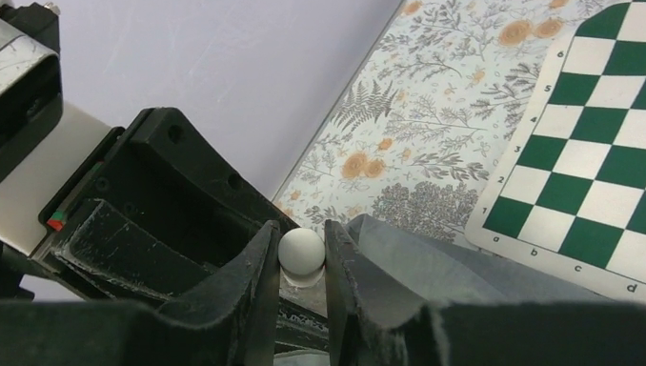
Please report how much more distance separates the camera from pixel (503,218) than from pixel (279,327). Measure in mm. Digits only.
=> 252
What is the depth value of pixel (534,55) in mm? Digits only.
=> 481
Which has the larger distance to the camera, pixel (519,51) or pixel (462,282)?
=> pixel (519,51)
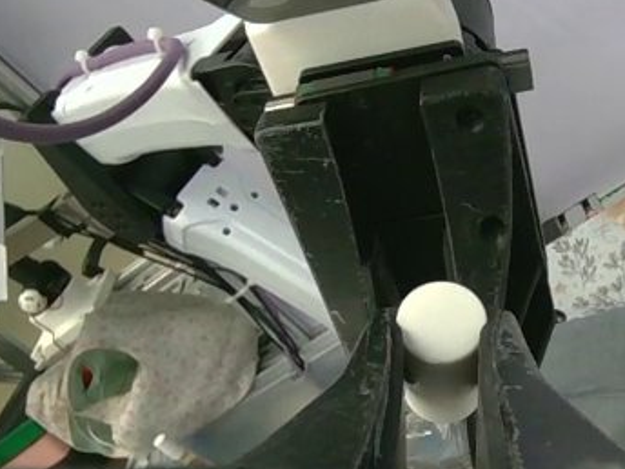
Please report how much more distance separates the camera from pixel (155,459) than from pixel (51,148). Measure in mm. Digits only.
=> 362
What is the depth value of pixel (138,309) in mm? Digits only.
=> 957
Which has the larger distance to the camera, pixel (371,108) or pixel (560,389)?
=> pixel (560,389)
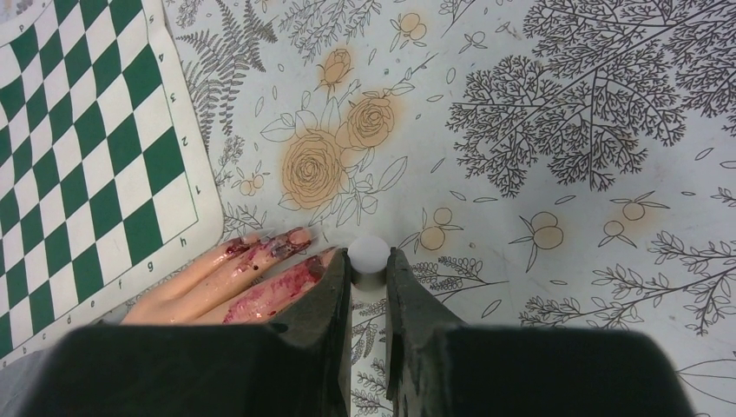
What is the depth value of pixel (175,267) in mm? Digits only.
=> 246
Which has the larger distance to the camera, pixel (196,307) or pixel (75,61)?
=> pixel (75,61)
